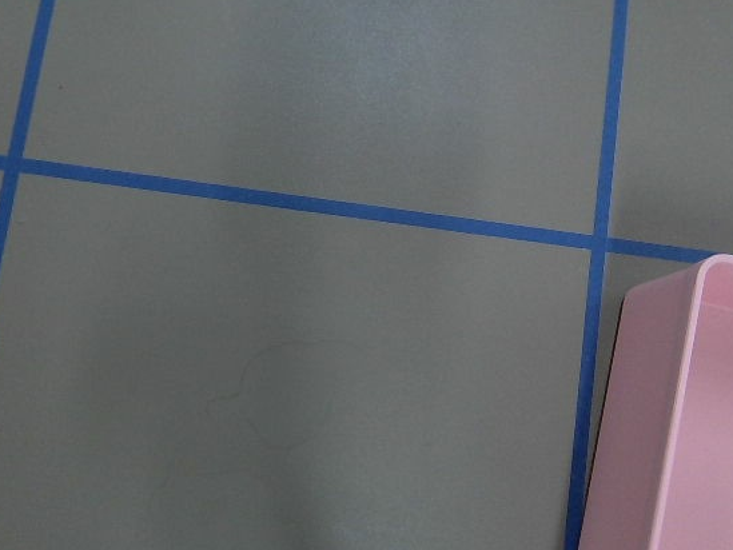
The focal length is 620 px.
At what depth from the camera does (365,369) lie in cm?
41.4

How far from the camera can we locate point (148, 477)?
404mm

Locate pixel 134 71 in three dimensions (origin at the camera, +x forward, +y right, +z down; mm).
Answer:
(423, -160, -140)

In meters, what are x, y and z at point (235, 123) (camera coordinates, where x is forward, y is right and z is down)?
(0.423, -0.090, -0.104)

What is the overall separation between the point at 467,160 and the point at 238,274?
176 mm

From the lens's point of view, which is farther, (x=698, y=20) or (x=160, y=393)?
(x=698, y=20)

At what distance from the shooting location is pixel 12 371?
0.405 meters

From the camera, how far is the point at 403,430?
1.353 feet

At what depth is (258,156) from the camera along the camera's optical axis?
422mm

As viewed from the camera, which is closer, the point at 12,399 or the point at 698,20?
the point at 12,399

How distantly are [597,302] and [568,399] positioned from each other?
0.228 feet

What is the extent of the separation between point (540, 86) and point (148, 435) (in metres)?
0.358

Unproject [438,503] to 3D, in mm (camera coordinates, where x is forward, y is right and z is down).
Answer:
(409, 47, 151)

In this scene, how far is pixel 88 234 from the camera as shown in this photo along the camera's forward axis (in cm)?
41.3

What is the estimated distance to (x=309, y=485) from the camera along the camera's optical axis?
407 millimetres

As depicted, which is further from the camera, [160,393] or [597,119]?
[597,119]

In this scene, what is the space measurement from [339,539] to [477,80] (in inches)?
12.80

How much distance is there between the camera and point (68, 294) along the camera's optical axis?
16.13 inches

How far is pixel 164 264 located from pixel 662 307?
0.313 metres

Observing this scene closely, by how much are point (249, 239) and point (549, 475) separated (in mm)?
256

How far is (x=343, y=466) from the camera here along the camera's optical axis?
409 millimetres
